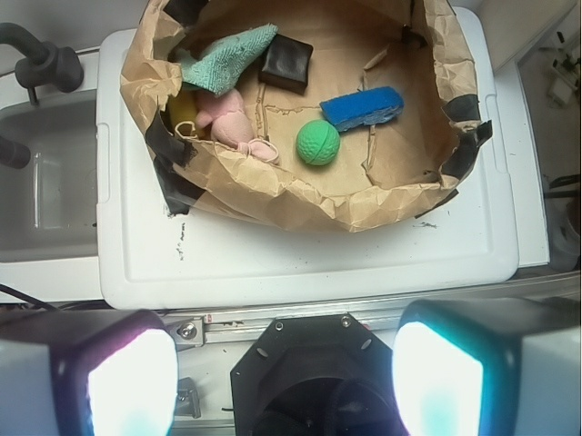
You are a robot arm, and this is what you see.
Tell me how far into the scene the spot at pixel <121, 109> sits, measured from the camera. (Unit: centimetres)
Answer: 29.8 cm.
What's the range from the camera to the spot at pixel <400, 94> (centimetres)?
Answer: 28.9 cm.
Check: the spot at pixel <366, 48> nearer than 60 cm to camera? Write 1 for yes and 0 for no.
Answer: 1
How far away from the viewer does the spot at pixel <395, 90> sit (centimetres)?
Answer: 27.6 cm.
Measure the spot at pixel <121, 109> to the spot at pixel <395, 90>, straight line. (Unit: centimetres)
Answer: 27.1 cm.
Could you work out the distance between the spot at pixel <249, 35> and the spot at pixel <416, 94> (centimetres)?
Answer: 16.8 cm.
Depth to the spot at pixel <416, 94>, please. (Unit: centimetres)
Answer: 28.3 cm.
